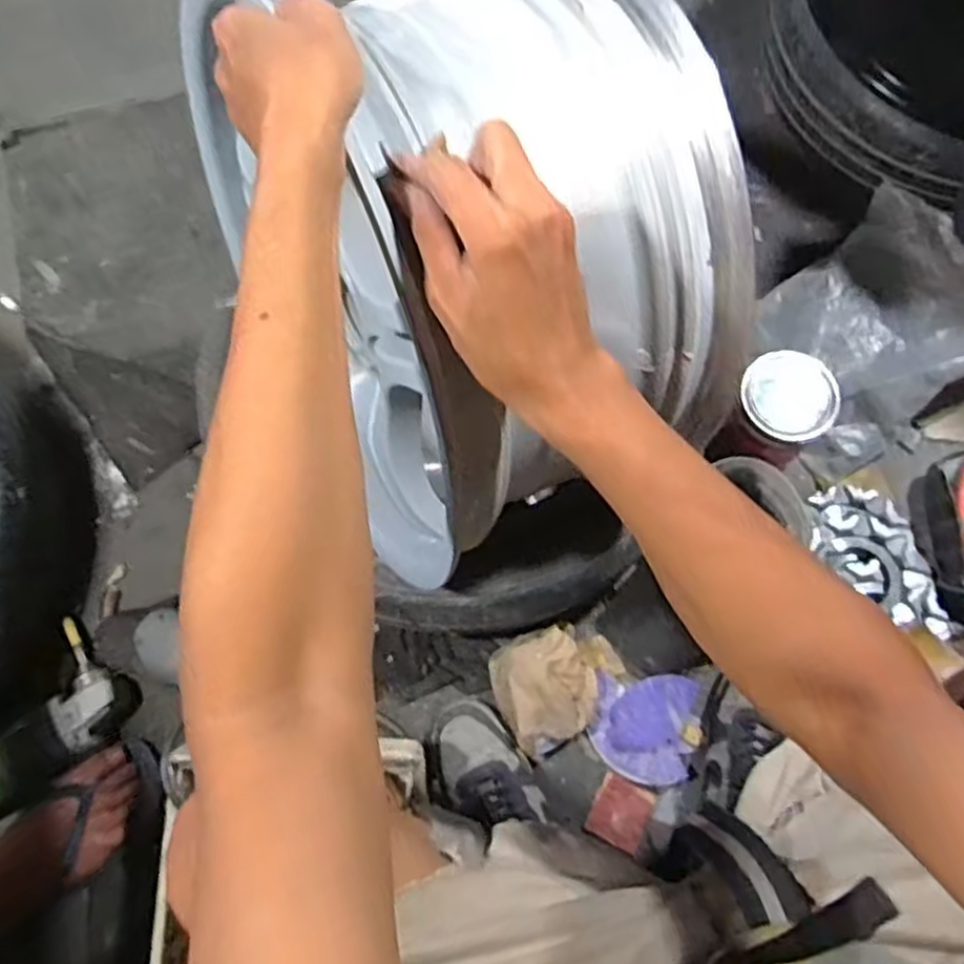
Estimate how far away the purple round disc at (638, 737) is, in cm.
81.1
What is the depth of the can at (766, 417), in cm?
84.7
